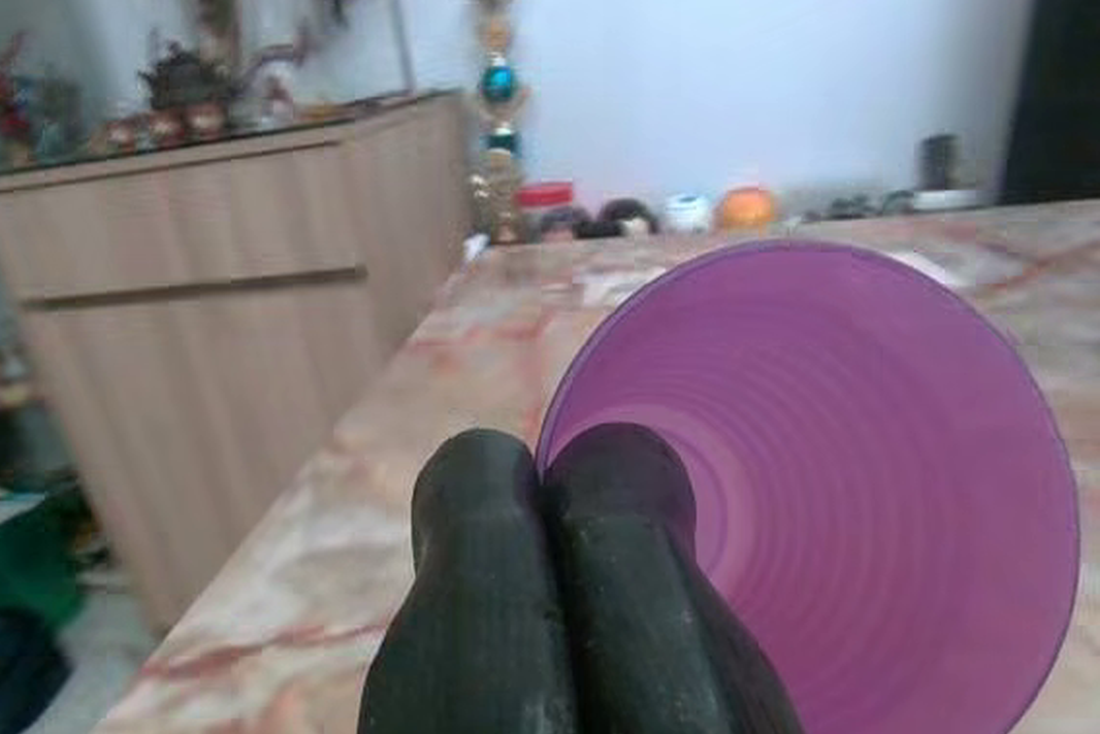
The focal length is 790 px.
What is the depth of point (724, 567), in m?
0.159
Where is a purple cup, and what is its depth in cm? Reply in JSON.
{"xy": [829, 519], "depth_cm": 14.2}
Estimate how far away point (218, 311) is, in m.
1.054
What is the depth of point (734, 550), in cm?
15.8
